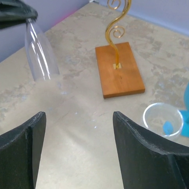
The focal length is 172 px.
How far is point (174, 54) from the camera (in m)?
0.562
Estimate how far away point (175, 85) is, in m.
0.495
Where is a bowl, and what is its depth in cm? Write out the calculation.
Pixel: (41, 55)
Edges: (30, 21), (48, 79)
Span in pixels = √((48 − 30)² + (79 − 21)²) = 61 px
Actual span ≈ 12.5 cm
Depth = focal length × actual span / span in pixels = 172 × 12.5 / 61 = 35.2 cm
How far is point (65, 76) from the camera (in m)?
0.584
